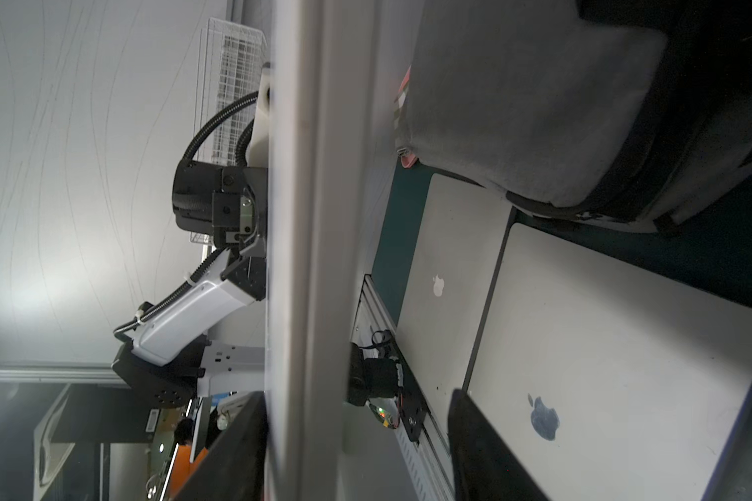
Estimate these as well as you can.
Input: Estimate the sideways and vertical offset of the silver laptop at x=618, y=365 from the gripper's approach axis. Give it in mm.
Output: 206 mm to the right, 117 mm down.
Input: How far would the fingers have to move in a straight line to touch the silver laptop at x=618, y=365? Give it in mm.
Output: 266 mm.
